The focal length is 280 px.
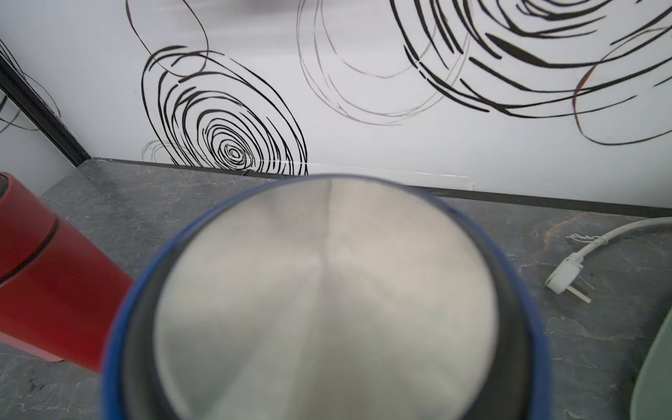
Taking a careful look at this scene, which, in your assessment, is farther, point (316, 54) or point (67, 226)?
point (316, 54)

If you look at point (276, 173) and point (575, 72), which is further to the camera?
point (276, 173)

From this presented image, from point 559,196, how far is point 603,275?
0.422ft

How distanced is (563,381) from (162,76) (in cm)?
62.7

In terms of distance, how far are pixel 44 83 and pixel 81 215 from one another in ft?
0.90

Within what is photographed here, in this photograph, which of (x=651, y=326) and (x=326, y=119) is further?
(x=326, y=119)

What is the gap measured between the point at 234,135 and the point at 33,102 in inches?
17.88

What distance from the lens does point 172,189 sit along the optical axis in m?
0.51

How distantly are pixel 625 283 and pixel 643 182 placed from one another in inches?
5.51

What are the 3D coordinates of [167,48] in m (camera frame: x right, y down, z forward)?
(-0.250, -0.221, 0.428)

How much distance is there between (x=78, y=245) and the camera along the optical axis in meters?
0.18

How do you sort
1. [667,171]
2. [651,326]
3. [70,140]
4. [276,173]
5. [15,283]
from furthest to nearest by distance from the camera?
[70,140] > [276,173] > [667,171] > [651,326] > [15,283]

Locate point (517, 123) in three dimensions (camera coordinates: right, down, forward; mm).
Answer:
(219, -97, 349)

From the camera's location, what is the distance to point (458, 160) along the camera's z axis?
405 mm

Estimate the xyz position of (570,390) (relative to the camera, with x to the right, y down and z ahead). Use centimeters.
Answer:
(19.9, 14.3, 23.4)

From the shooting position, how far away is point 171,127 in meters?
0.54

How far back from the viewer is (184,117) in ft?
1.68

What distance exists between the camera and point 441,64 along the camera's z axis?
1.095 ft

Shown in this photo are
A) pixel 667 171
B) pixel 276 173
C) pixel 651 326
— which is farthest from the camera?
pixel 276 173

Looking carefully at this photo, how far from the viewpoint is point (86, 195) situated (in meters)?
0.54

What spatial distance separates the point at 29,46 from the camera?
1.667 feet

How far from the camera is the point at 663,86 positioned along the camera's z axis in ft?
0.94

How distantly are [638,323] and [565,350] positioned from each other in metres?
0.07
